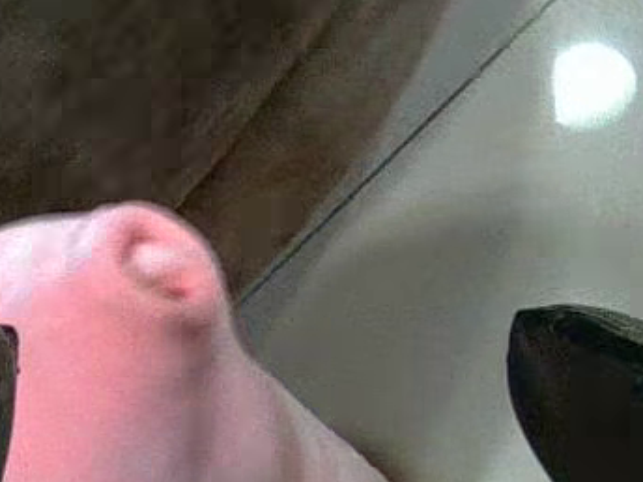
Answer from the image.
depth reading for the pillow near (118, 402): 15.9 cm
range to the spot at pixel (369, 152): 47.0 cm
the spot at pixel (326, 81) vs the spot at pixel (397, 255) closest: the spot at pixel (326, 81)
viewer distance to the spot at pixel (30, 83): 22.0 cm
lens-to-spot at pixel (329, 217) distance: 48.5 cm
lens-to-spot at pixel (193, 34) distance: 25.8 cm
